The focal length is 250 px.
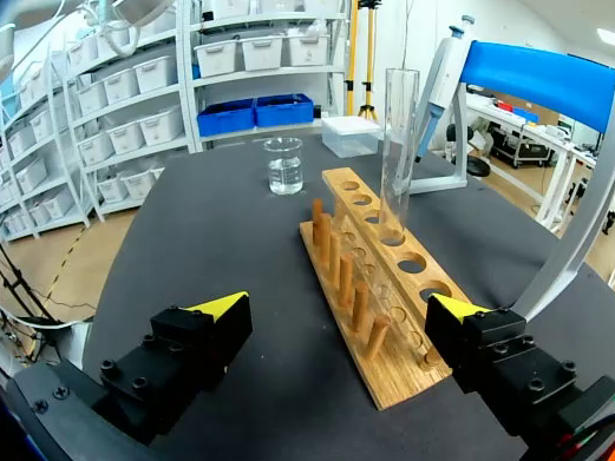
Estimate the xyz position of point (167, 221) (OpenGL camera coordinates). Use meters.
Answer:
(-0.243, 0.011, -0.381)

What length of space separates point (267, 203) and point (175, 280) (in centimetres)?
19.4

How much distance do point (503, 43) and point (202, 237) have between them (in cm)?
405.8

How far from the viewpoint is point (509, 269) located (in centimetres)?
23.8

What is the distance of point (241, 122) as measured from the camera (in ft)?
5.209

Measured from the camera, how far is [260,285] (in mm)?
268

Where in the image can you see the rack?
(373, 289)

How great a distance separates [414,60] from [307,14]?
4.627 feet

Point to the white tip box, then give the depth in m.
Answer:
(349, 134), 0.508 m

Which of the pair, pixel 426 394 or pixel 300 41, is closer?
pixel 426 394

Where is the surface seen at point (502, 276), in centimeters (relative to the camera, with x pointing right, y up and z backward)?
(23.4, -6.3, -23.3)

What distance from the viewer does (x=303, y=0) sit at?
118.4cm

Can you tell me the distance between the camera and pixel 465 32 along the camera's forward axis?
190mm

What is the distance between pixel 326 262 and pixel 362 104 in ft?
7.665

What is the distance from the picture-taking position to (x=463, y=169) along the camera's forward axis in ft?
1.276

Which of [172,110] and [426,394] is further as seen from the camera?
[172,110]

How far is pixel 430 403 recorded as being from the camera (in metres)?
0.146

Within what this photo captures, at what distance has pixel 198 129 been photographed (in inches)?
62.41

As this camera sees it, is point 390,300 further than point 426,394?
Yes
